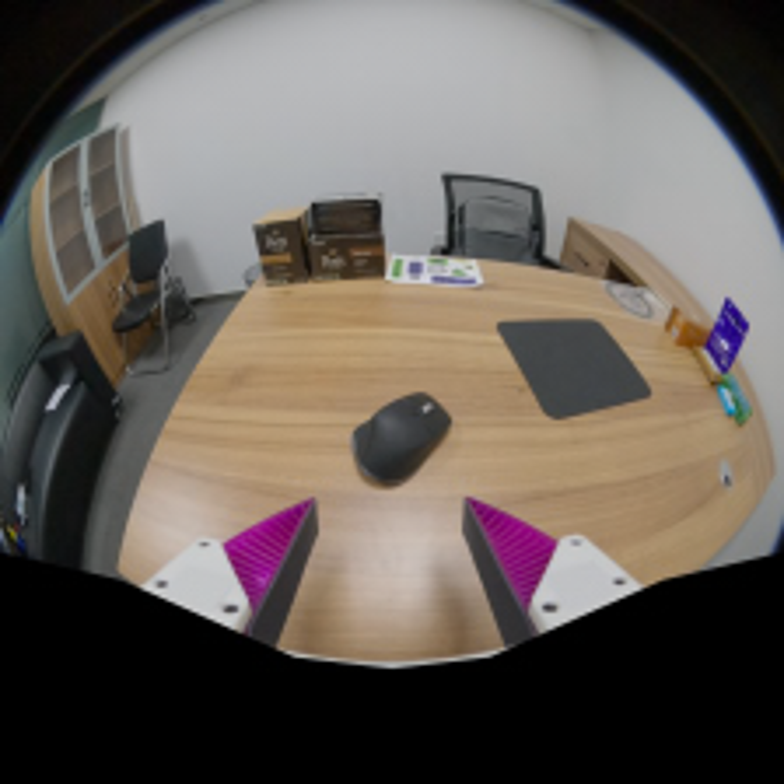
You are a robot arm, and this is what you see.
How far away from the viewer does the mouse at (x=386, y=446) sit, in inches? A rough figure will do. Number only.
12
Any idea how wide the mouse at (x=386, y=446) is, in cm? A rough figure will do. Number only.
6
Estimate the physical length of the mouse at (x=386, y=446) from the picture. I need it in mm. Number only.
109
